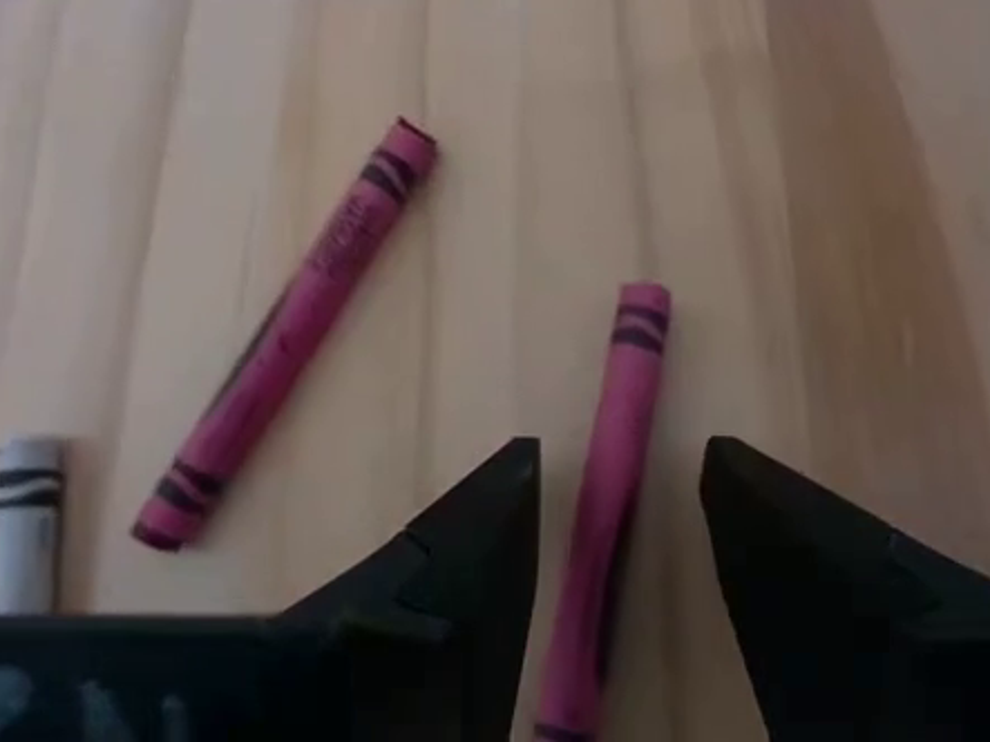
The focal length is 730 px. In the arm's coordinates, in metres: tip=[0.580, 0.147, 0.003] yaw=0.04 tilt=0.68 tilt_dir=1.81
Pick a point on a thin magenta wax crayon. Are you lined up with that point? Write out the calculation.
Thin magenta wax crayon: at (608, 463)
Going straight down, the gripper lands at: (639, 472)
Error right in the picture: about -0.004 m
Error up in the picture: about 0.000 m
Picture right, in the arm's axes = (cos(yaw), sin(yaw)) = (cos(0.04), sin(0.04)) = (0.999, 0.040)
Picture up, in the arm's axes = (-sin(yaw), cos(yaw)) = (-0.040, 0.999)
Move = error right * picture right + error up * picture up = -0.004 * (0.999, 0.040) + 0.000 * (-0.040, 0.999) = (-0.004, 0.000) m
New position = tip + move = (0.580, 0.147) + (-0.004, 0.000) = (0.576, 0.147) m
Length of the move = sqrt((-0.004)^2 + 0.000^2) = 0.004 m
Lined up (within 0.02 m)? 0.004 < 0.02, so yes
